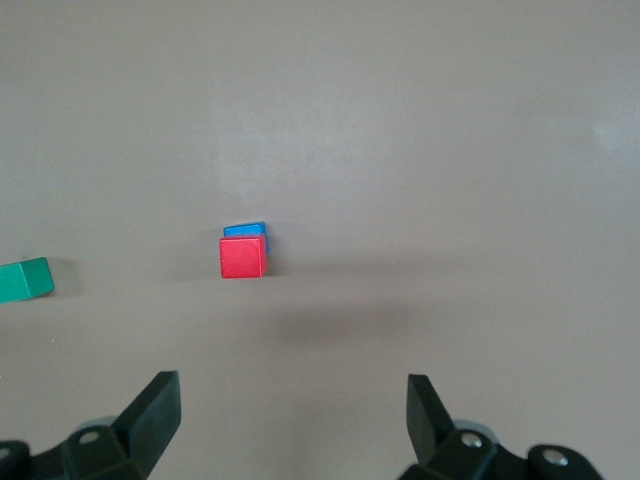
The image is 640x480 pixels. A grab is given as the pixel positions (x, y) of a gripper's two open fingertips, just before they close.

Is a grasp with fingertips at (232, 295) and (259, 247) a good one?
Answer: No

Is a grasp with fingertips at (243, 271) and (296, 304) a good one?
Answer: No

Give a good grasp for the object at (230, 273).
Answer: [[217, 256], [272, 252]]

